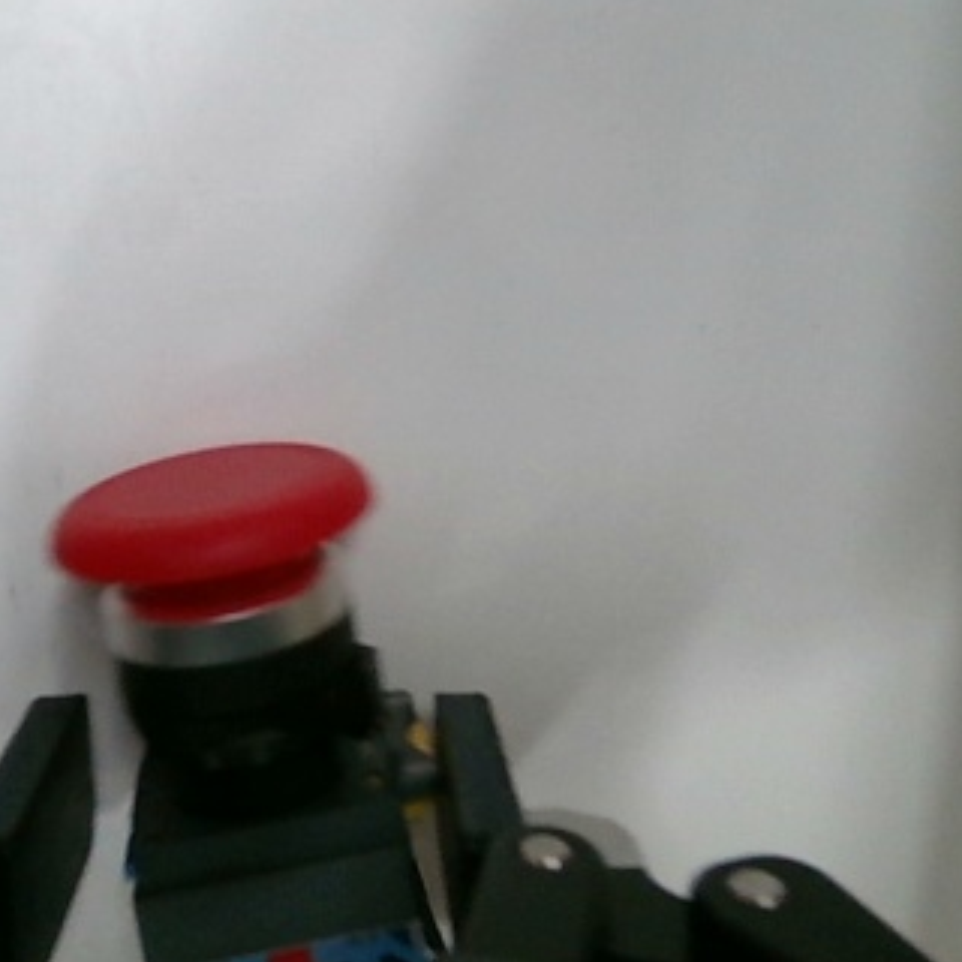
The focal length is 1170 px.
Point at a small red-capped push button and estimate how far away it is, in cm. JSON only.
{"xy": [211, 533], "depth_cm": 14.0}
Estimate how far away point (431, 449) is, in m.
0.166
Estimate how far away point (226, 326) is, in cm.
16.0
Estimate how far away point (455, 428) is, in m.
0.166
